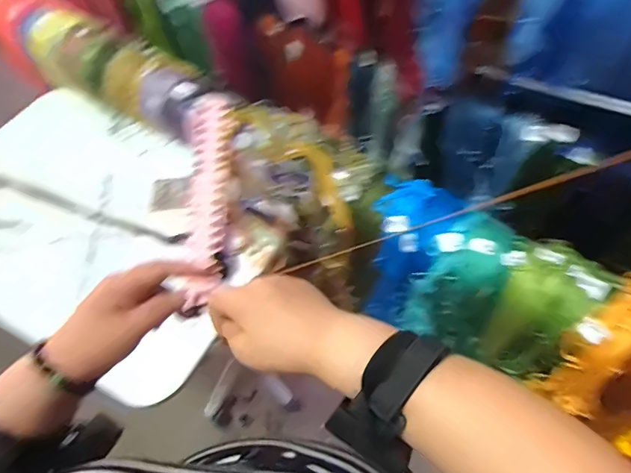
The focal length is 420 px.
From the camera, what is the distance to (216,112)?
25.49 inches

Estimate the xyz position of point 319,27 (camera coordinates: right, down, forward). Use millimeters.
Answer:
(8, -290, 587)

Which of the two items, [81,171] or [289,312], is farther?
[81,171]

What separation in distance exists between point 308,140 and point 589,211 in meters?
0.378

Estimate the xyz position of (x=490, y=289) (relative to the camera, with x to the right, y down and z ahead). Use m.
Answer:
(0.199, 0.060, 0.460)

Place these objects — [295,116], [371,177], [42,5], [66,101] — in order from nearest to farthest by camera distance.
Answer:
[371,177] < [295,116] < [66,101] < [42,5]

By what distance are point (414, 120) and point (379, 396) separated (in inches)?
16.22

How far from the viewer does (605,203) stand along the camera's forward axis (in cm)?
48.9

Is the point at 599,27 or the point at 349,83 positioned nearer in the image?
the point at 599,27

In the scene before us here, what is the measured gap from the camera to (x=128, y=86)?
0.729 metres

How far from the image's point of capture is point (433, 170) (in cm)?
61.8

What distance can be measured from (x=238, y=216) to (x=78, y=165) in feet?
1.400

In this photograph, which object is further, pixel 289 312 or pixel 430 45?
pixel 430 45

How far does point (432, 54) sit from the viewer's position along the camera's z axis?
479 millimetres

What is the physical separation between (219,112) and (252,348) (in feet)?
1.413

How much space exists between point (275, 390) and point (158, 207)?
995 millimetres

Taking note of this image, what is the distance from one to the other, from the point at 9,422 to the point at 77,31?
0.686 metres

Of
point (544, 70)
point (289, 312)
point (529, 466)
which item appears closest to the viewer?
point (529, 466)

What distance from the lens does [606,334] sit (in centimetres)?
39.6

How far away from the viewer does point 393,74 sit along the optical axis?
57.1 cm

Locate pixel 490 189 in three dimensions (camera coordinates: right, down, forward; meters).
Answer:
(0.250, -0.067, 0.576)

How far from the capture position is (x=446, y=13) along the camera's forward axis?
0.444 m

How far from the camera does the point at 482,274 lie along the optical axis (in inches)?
18.08
